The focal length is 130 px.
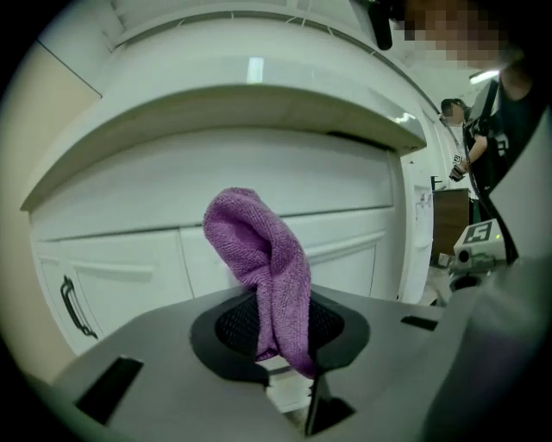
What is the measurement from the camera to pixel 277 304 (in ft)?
0.242

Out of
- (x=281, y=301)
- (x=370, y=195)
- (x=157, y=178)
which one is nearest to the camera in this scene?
(x=281, y=301)

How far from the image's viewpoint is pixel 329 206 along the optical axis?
143 mm

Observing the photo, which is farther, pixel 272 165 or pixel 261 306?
pixel 272 165

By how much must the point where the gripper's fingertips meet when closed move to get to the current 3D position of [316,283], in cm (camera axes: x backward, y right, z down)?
(-3.5, 4.2, 2.4)

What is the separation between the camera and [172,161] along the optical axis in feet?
0.338

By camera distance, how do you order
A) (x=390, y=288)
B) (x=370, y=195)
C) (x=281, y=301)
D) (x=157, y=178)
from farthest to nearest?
(x=390, y=288) > (x=370, y=195) > (x=157, y=178) > (x=281, y=301)

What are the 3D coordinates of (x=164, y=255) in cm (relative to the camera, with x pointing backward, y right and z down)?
(-10.5, -11.2, 3.5)

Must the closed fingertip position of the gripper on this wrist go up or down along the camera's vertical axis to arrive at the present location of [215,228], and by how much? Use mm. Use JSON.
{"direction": "up", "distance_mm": 48}

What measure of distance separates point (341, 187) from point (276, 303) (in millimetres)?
141

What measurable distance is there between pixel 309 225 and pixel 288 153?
0.081 m

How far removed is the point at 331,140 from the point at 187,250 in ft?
0.678

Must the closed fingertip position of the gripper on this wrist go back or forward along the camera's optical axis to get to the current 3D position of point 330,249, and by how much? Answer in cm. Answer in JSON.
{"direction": "forward", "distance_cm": 3.2}

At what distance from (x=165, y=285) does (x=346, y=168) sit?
0.823ft

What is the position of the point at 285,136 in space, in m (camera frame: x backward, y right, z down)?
(-0.129, 0.011, -0.093)

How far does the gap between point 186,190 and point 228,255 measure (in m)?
0.078

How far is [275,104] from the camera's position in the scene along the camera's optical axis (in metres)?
0.095

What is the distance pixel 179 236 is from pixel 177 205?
0.099 feet

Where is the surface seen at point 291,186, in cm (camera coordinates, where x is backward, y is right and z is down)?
(-13.2, 1.6, -3.6)

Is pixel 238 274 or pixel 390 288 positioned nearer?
pixel 238 274

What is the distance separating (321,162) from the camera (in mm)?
139

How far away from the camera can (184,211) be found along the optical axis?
109 mm

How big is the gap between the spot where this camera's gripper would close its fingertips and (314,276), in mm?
52

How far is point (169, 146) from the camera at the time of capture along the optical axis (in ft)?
0.331

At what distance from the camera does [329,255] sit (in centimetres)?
14.6

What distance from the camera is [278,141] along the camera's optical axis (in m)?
0.127

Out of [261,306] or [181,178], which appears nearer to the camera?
[261,306]
